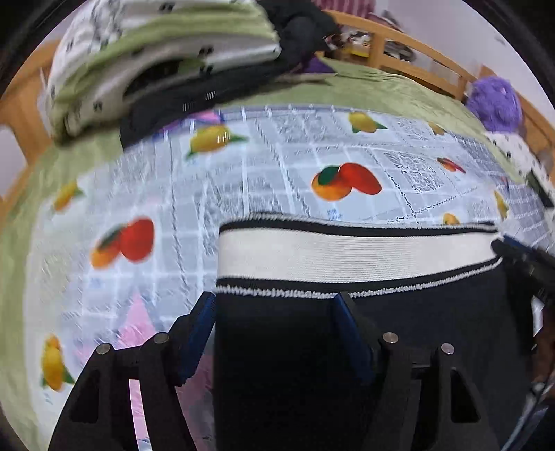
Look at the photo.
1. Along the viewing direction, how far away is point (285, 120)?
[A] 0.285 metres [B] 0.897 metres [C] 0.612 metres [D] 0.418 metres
[A]
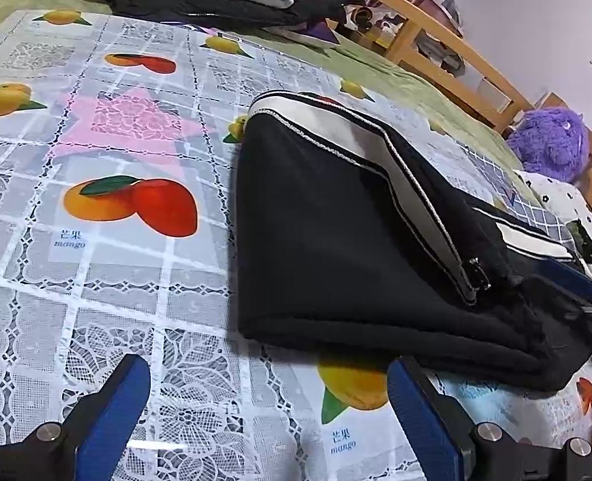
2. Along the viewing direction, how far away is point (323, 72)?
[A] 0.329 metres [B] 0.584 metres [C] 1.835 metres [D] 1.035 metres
[B]
